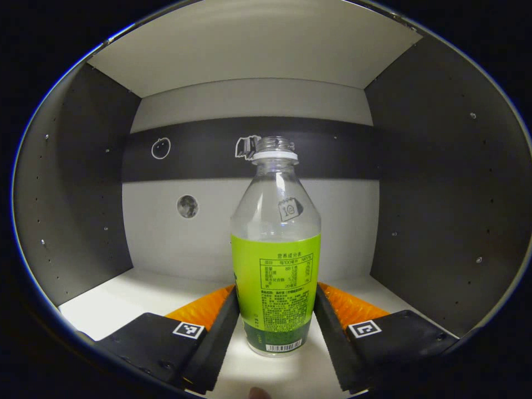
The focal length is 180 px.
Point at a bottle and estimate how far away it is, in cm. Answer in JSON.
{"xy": [275, 220], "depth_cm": 10.3}
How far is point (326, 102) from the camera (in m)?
0.277
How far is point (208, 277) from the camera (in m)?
0.281
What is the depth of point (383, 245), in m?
0.259
